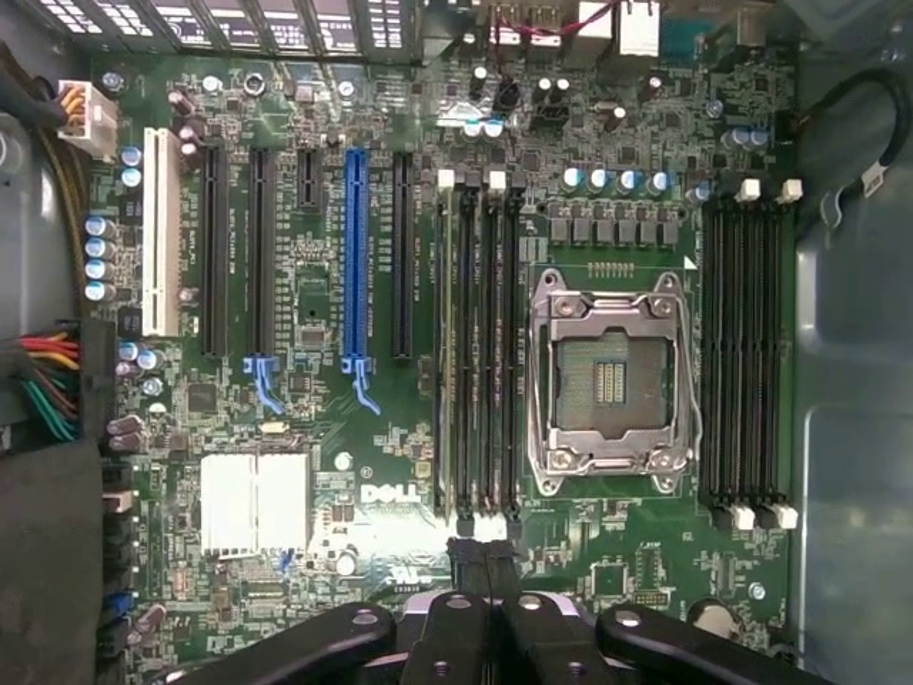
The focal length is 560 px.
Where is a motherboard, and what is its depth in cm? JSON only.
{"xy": [464, 296], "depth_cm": 25.4}
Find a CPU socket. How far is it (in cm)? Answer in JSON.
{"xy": [614, 410], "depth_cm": 25.9}
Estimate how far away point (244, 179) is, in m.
0.248
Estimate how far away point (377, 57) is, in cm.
24.8
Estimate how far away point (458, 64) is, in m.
0.255
